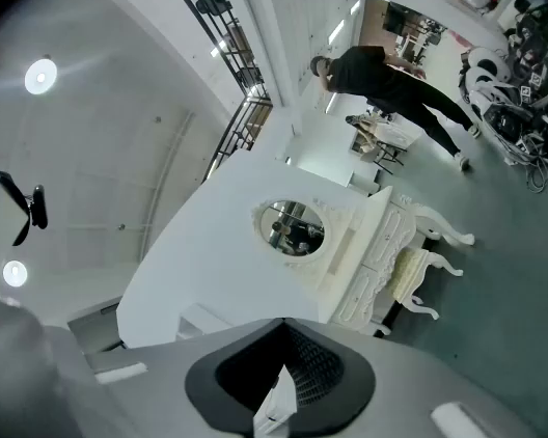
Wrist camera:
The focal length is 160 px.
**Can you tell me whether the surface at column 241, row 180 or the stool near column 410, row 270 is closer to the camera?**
stool near column 410, row 270

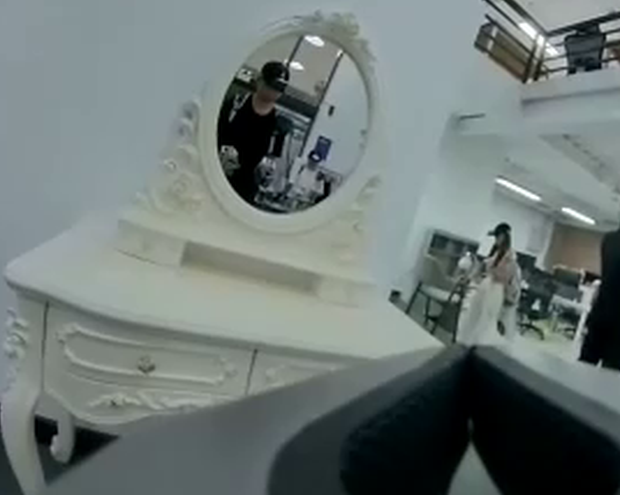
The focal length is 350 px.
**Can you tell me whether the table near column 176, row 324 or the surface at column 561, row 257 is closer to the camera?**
table near column 176, row 324

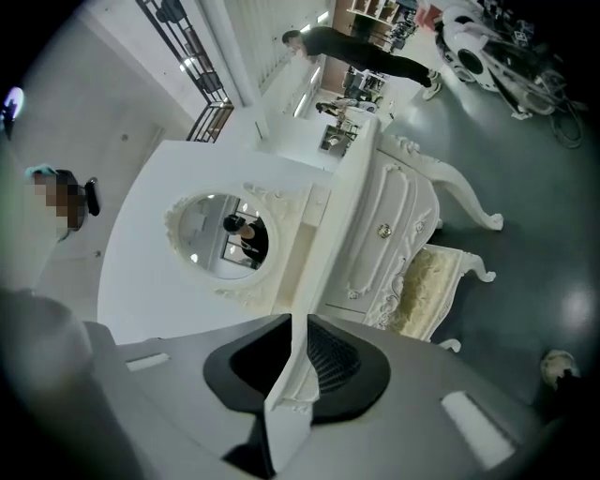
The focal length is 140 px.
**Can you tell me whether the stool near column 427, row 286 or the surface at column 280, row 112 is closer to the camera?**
stool near column 427, row 286

